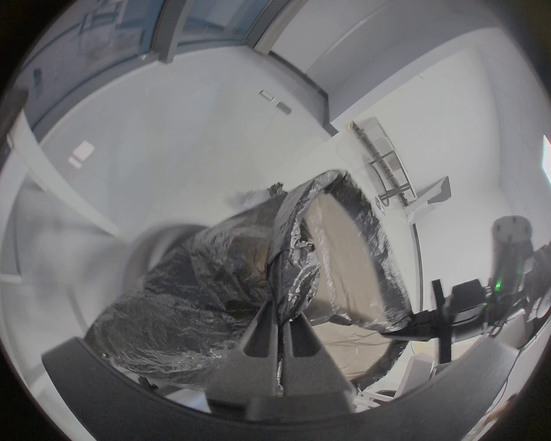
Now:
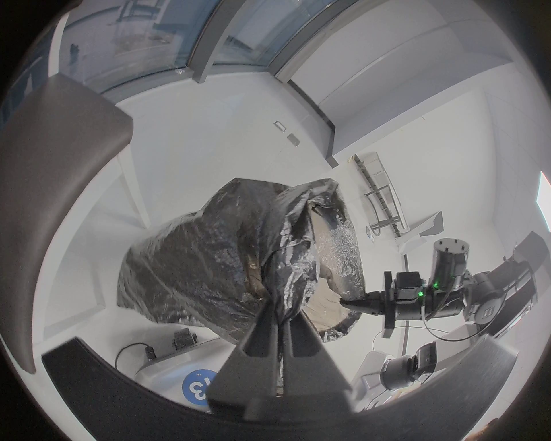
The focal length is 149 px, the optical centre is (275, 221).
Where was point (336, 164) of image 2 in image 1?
[335, 131]
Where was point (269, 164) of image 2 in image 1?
[259, 136]
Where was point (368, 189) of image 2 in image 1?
[371, 158]
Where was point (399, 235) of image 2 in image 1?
[407, 204]
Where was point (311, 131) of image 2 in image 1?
[303, 100]
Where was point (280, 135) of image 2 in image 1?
[268, 105]
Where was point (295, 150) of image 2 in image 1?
[287, 119]
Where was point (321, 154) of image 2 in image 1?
[317, 122]
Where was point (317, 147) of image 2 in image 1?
[312, 116]
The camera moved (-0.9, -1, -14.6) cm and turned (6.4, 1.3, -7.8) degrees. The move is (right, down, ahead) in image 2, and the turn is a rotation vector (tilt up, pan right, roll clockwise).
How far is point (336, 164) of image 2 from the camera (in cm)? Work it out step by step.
In image 1: (335, 131)
Lens distortion: too large to triangulate
Estimated depth ≈ 152.5 cm
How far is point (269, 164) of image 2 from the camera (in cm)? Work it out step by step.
In image 1: (259, 136)
Lens distortion: too large to triangulate
Estimated depth ≈ 92.3 cm
